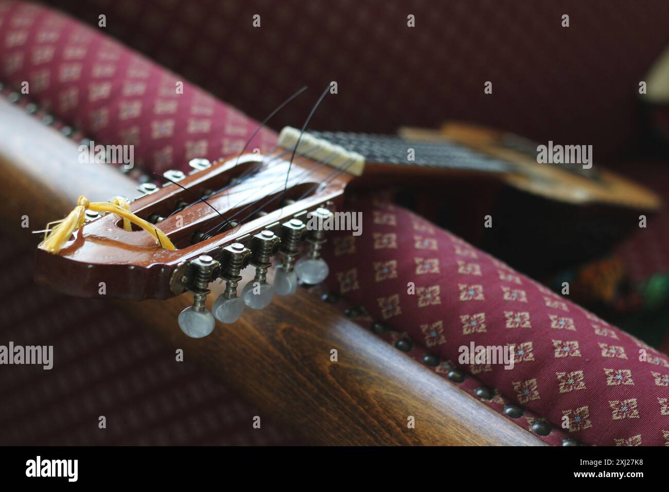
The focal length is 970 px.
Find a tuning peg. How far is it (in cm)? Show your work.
Location: (198, 311)
Edges: (194, 337), (205, 254)
Apparent span = √((205 − 194)² + (337 − 254)²) = 84 px
True span ≈ 3.6 cm
Depth = focal length × true span ÷ apparent span = 970 × 3.6 ÷ 84 = 41.6 cm
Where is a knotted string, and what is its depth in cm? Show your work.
Location: (79, 218)
Edges: (47, 227), (163, 232)
Apparent span = √((163 − 47)² + (232 − 227)²) = 116 px
True span ≈ 5.0 cm
Depth = focal length × true span ÷ apparent span = 970 × 5.0 ÷ 116 = 41.8 cm
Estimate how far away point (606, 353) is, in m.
0.483
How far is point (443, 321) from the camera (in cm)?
50.0
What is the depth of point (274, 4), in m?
0.814
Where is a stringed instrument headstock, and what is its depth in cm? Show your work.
Location: (212, 231)
Edges: (38, 282), (362, 170)
Apparent span = √((362 − 38)² + (282 − 170)²) = 343 px
True span ≈ 15.9 cm
Depth = focal length × true span ÷ apparent span = 970 × 15.9 ÷ 343 = 45.0 cm
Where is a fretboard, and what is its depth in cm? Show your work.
Location: (419, 151)
Edges: (311, 133), (510, 167)
Apparent span = √((510 − 311)² + (167 − 133)²) = 202 px
True span ≈ 14.5 cm
Depth = focal length × true span ÷ apparent span = 970 × 14.5 ÷ 202 = 69.6 cm
